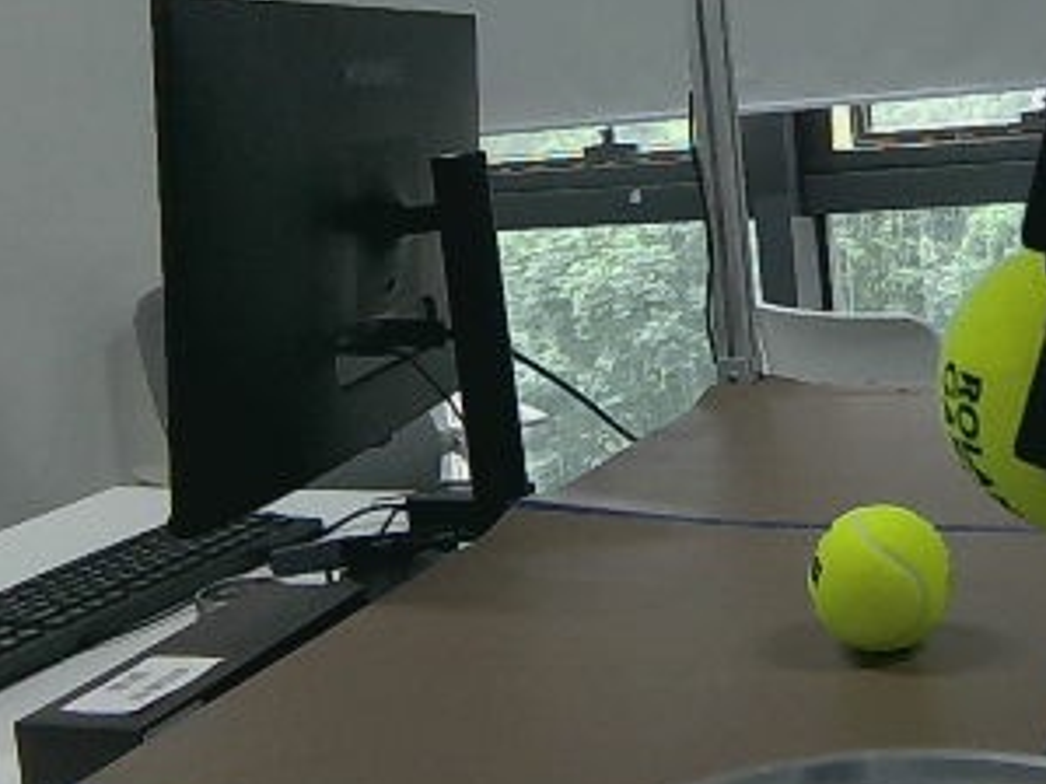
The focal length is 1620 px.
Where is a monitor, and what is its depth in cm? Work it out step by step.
Location: (323, 197)
Endpoints: (330, 6), (346, 460)
Size in the image = √((346 − 330)² + (460 − 6)²) = 454 px
True size ≈ 31.3 cm
Depth = focal length × true size ÷ size in the image = 1620 × 31.3 ÷ 454 = 111.7 cm
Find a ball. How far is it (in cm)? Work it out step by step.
Location: (883, 558)
Endpoints: (879, 505), (879, 652)
Size in the image = 652 − 505 = 147 px
True size ≈ 6.7 cm
Depth = focal length × true size ÷ size in the image = 1620 × 6.7 ÷ 147 = 73.8 cm
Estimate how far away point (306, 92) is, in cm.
107.7
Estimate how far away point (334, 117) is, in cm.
111.6
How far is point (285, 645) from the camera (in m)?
0.96
